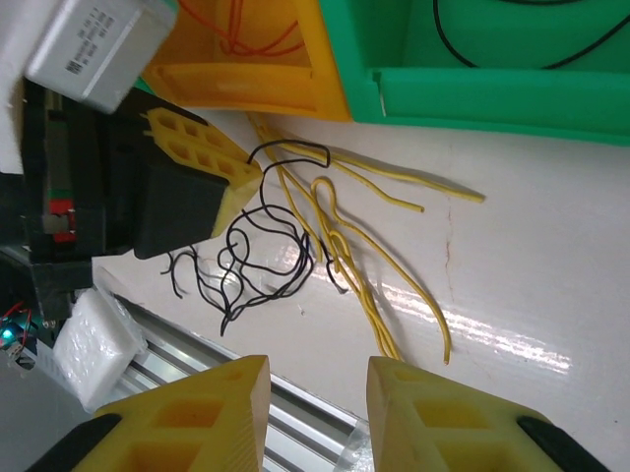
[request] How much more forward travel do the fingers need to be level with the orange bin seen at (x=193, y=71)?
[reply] About 14.3 cm
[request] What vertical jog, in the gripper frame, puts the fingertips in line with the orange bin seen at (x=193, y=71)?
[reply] Up by 5.9 cm
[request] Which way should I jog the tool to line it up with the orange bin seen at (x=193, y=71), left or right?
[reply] Left
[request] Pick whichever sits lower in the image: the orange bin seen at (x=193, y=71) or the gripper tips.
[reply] The gripper tips
